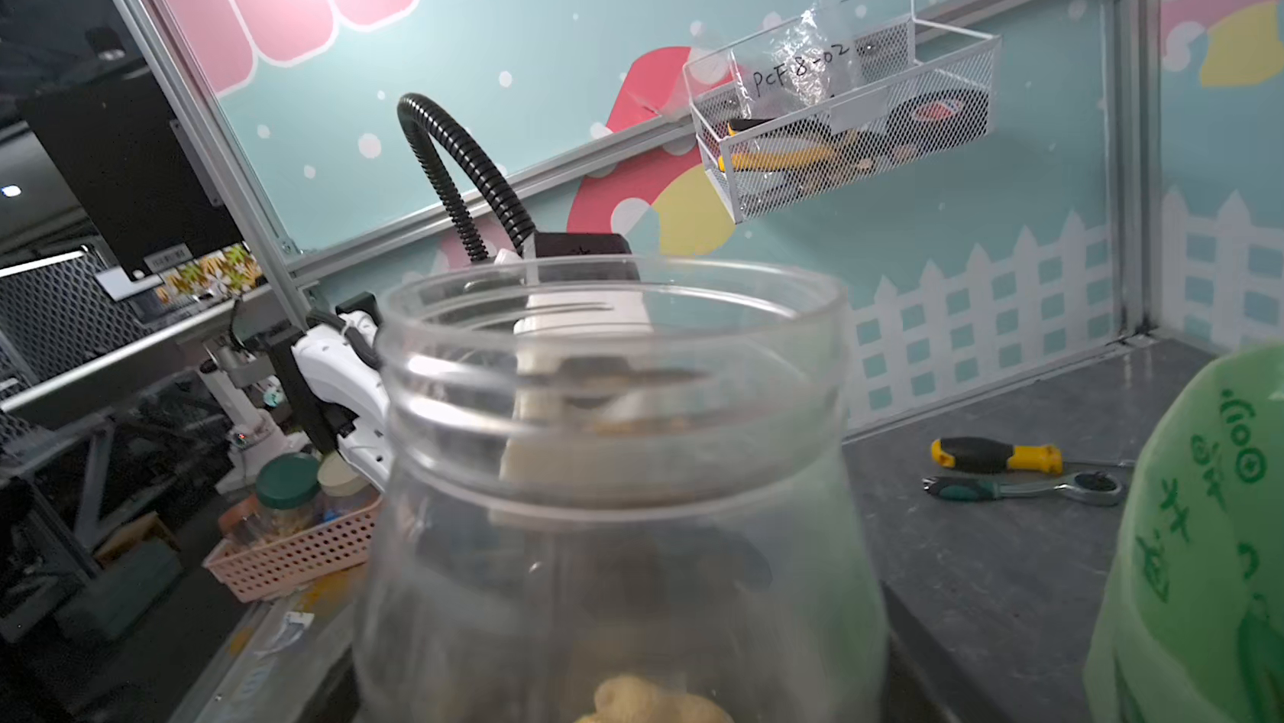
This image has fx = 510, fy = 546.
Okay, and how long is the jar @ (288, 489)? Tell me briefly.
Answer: Probably 11.1 centimeters.
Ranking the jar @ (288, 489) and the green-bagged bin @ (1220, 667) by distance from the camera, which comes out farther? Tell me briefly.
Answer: The jar sits farther back.
